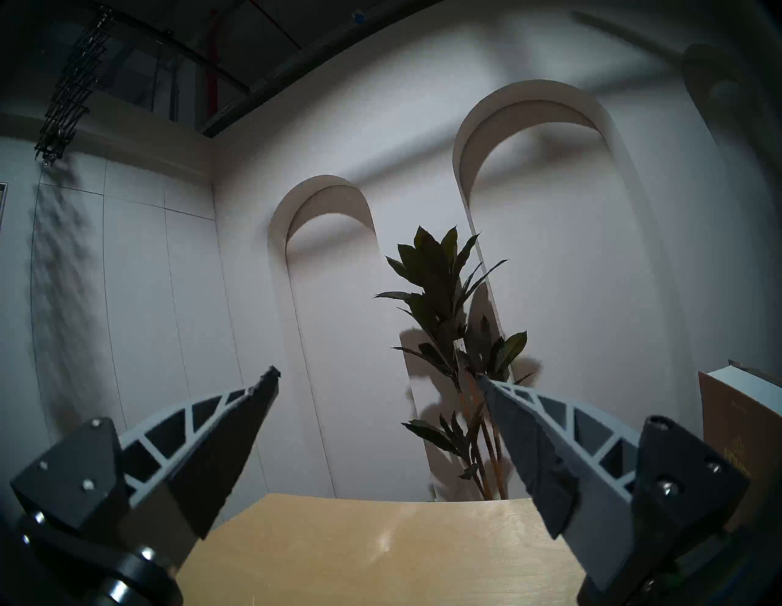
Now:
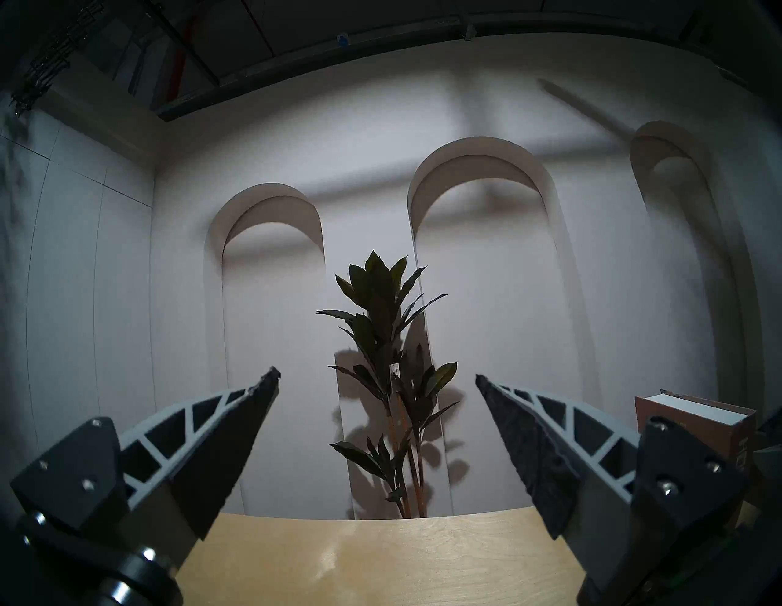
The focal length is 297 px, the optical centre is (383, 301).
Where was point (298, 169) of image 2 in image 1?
[339, 157]
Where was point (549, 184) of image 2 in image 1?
[607, 121]
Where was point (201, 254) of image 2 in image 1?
[265, 255]
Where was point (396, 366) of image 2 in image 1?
[461, 341]
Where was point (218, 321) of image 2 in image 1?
[291, 315]
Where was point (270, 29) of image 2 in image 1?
[290, 24]
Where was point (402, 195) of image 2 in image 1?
[446, 162]
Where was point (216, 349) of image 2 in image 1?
[292, 341]
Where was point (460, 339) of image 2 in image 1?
[529, 305]
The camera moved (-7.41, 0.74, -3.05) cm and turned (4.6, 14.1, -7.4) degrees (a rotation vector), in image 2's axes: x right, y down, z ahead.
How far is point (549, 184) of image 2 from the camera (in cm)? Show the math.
In image 1: (607, 121)
Lens distortion: too large to triangulate
Depth ~ 152.5 cm
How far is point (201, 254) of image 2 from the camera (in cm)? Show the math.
In image 1: (265, 255)
Lens distortion: too large to triangulate
Depth ~ 174.3 cm
